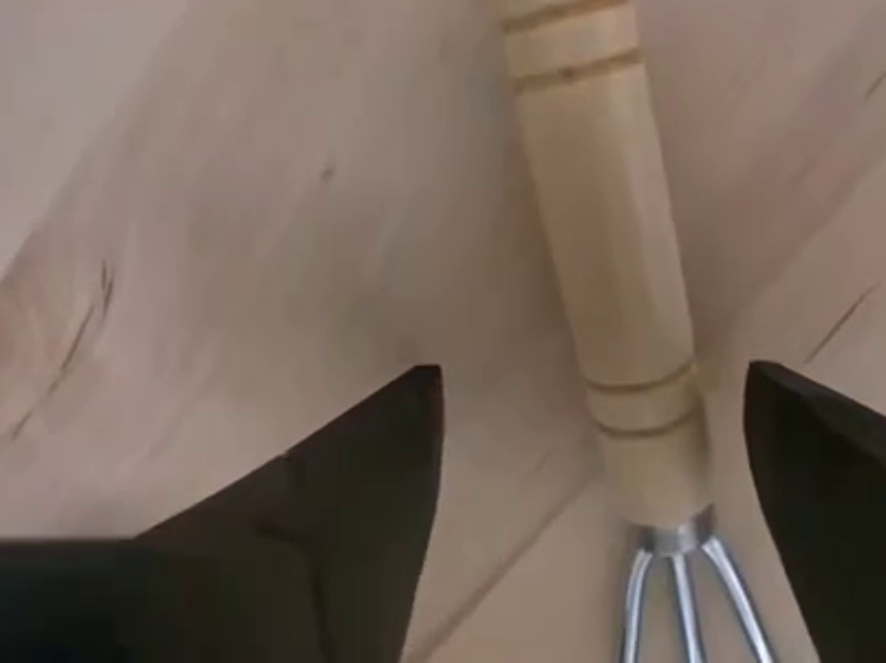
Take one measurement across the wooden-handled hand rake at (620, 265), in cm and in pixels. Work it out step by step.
Physical span ≈ 1.7 cm
Endpoints: (556, 279), (679, 254)
Span in the image = √((679 - 556)² + (279 - 254)²) = 126 px
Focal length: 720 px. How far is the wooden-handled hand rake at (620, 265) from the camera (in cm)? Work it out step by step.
Distance = focal length · physical span / span in the image = 720 · 1.7 / 126 = 9.7 cm
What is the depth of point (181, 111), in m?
0.103
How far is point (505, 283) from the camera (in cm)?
11.1
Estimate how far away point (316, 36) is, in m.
0.101
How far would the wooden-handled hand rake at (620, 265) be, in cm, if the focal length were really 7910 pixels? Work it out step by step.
Distance = focal length · physical span / span in the image = 7910 · 1.7 / 126 = 106.7 cm
